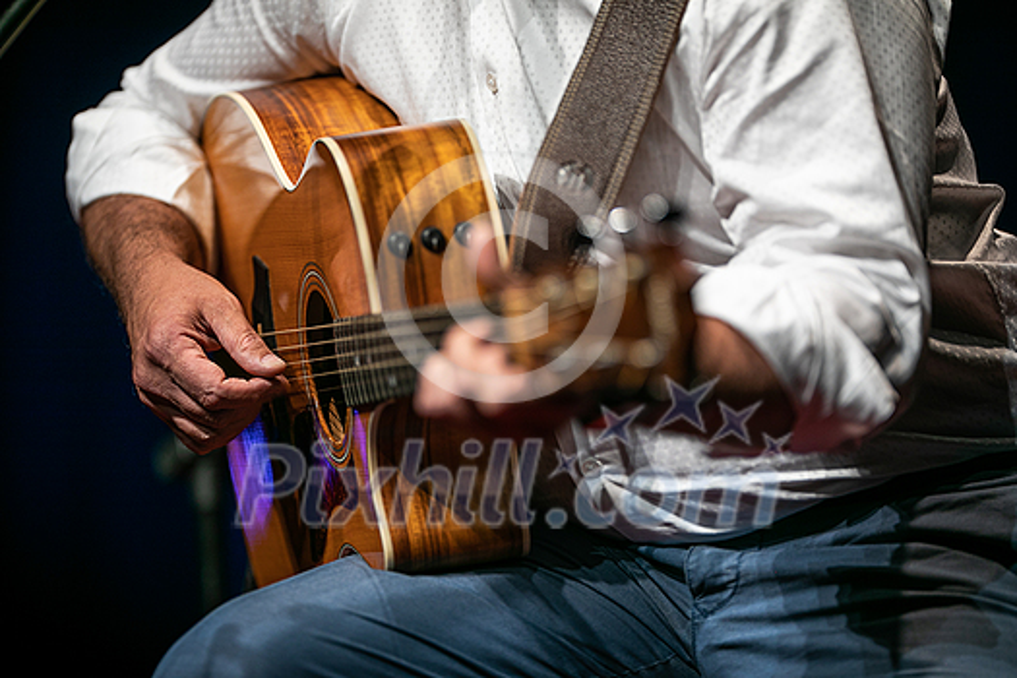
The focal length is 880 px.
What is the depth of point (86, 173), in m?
0.862
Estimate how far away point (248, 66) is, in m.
0.854
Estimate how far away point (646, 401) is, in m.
0.421
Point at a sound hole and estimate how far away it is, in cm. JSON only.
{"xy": [324, 367], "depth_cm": 63.1}
